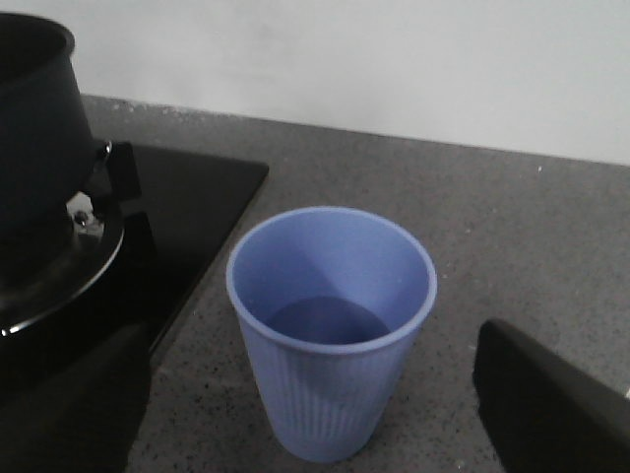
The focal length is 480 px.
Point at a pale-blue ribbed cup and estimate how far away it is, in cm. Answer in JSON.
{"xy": [329, 335], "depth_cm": 24.8}
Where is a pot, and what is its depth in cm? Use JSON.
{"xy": [35, 129], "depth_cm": 25.0}
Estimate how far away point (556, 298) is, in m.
0.327
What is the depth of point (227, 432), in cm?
24.3
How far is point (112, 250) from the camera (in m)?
0.336
